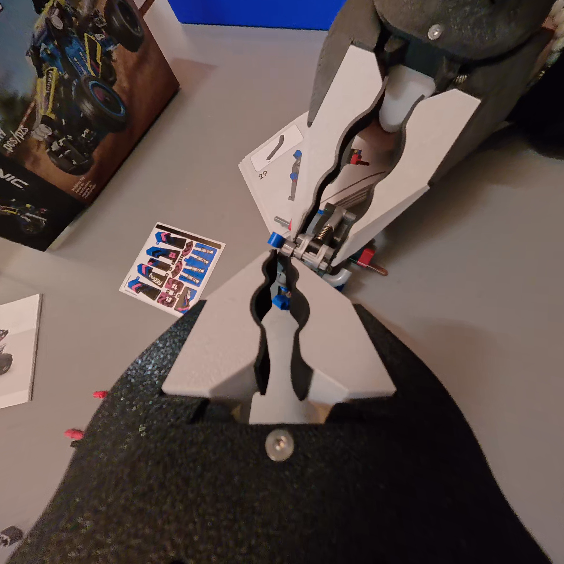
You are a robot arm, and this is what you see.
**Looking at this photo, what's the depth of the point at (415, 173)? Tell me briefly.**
The point at (415, 173) appears at a camera distance of 121 millimetres.

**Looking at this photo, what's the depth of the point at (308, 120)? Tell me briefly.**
The point at (308, 120) appears at a camera distance of 130 millimetres.

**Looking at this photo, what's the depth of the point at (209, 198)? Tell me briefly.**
The point at (209, 198) appears at a camera distance of 246 millimetres.

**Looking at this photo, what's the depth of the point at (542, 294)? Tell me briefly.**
The point at (542, 294) appears at a camera distance of 167 millimetres.

